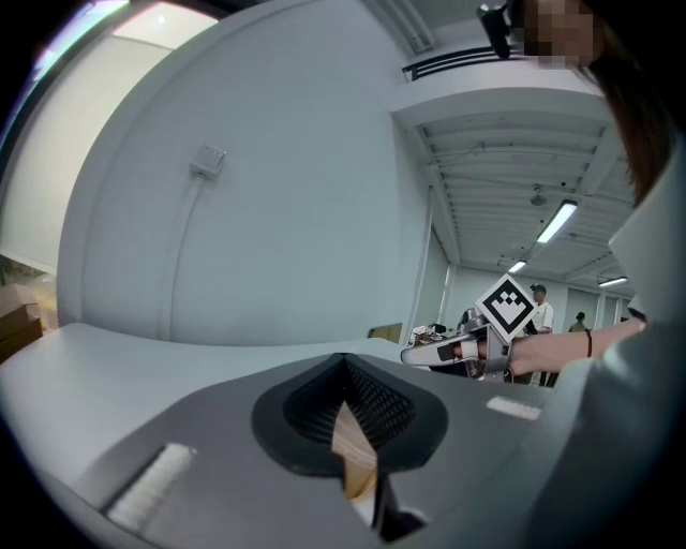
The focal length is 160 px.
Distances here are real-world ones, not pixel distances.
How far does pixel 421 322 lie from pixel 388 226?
2618 mm

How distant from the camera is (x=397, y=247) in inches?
49.27

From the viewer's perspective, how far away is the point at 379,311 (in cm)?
118.1

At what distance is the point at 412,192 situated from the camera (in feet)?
4.54

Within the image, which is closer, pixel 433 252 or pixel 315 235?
pixel 315 235

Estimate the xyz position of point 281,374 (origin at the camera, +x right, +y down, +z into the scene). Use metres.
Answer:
(-0.033, 0.055, 0.076)

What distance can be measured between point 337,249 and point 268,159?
47.1 centimetres

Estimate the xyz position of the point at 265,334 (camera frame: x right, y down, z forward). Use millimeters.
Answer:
(-282, 223, 543)

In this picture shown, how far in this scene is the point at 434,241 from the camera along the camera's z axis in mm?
2933

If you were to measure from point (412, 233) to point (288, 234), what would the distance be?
1.28 metres

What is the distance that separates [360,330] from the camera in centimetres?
101.9

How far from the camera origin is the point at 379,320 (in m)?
1.20

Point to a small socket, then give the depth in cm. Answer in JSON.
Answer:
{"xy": [207, 161], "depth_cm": 32.0}

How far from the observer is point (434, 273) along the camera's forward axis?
10.440 feet

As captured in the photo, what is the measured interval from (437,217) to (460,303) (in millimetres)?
3264

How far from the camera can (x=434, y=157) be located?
4.938 ft

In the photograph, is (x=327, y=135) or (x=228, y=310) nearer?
(x=228, y=310)

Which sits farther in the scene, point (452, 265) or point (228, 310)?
point (452, 265)
